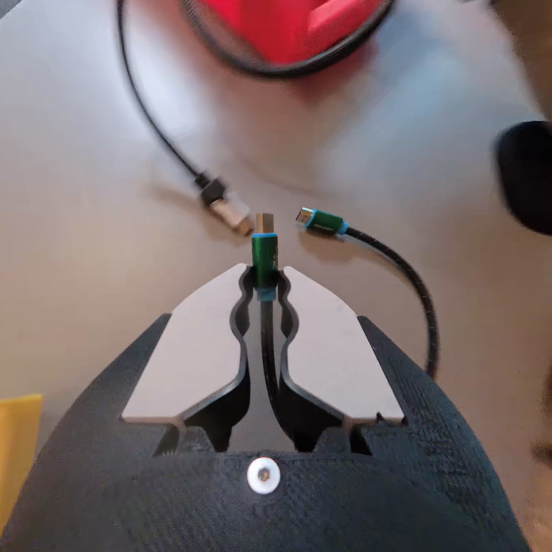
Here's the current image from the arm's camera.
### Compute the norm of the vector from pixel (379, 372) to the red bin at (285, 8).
27.5 cm

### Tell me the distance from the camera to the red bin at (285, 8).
22.2 cm

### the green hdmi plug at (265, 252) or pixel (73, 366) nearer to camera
The green hdmi plug at (265, 252)

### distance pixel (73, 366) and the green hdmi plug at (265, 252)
15.3 cm

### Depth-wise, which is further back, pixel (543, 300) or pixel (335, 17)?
Pixel (543, 300)

